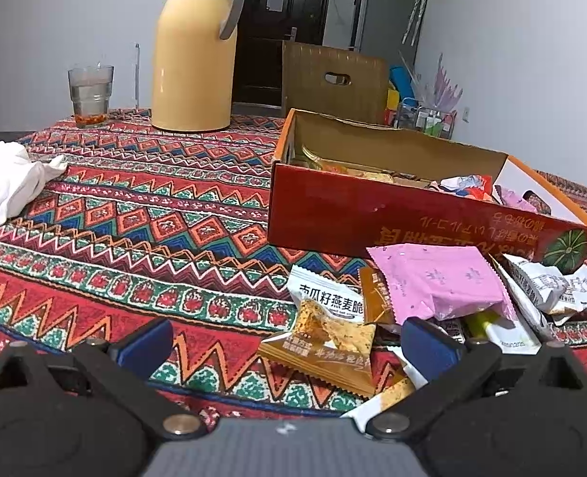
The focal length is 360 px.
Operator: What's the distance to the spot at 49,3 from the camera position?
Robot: Approximately 196.8cm
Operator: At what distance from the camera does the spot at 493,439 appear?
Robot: Approximately 4.9cm
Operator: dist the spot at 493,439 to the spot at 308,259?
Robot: Approximately 23.0cm
